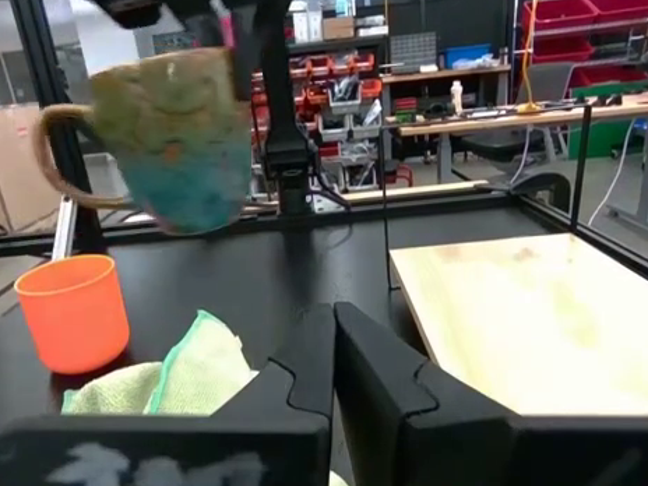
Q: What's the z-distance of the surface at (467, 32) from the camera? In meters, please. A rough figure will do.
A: 3.72 m
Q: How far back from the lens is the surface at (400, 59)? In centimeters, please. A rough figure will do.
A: 361 cm
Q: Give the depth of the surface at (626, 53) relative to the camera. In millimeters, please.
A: 3670 mm
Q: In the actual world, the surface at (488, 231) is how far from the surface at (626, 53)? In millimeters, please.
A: 3934 mm
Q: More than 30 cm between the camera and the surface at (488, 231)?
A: yes
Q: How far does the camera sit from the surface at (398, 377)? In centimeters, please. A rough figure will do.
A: 7 cm
